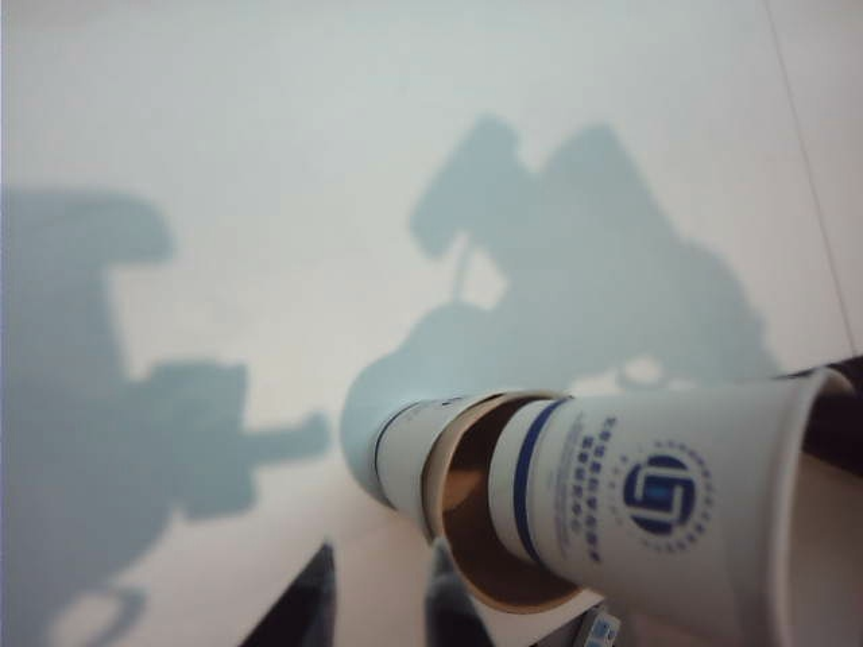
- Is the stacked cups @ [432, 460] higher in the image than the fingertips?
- yes
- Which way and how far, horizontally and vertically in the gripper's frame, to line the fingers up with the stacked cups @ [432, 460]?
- right: 0.5 cm, down: 6.3 cm
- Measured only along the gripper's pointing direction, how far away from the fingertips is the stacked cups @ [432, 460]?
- 9.7 cm
